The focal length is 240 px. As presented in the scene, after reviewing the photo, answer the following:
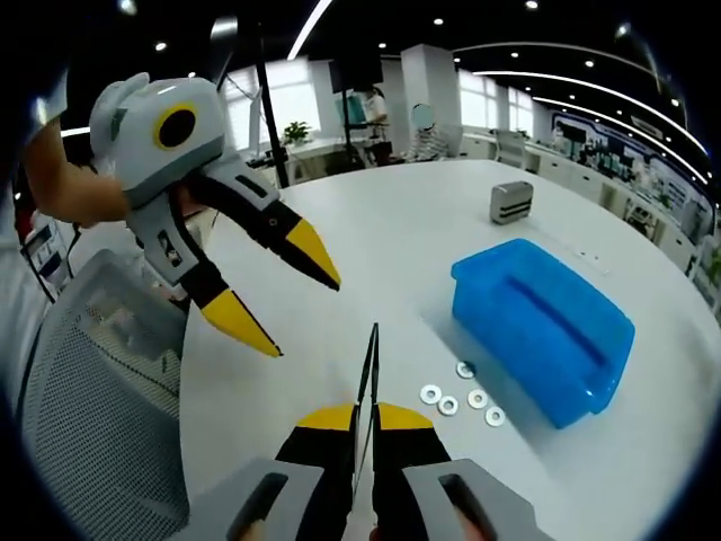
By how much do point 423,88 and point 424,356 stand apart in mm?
4203

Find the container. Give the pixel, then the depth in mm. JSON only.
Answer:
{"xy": [541, 321], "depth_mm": 187}

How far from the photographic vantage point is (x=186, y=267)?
10.1cm

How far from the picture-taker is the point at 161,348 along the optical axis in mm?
196

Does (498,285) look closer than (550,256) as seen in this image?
No

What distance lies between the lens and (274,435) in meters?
0.140

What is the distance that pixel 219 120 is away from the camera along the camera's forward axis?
9.3cm

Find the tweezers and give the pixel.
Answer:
[370, 366]

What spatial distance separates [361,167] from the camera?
2.134m

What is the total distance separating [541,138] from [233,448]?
26.072 feet

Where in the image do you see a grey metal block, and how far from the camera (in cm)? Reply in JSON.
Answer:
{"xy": [512, 201], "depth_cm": 32.6}

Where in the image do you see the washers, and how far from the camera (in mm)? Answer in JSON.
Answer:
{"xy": [448, 405], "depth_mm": 149}

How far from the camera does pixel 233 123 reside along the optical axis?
2.648 metres

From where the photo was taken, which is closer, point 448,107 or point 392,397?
point 392,397

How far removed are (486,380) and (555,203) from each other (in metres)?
0.589

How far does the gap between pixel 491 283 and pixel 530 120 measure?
7.694 metres

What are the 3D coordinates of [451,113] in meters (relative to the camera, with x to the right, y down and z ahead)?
(1.765, -3.522, 3.582)

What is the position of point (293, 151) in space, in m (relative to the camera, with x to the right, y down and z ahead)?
(-0.622, -1.225, 1.811)

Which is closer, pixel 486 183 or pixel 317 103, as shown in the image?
pixel 486 183

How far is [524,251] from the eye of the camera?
0.691ft

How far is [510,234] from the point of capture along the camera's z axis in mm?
323
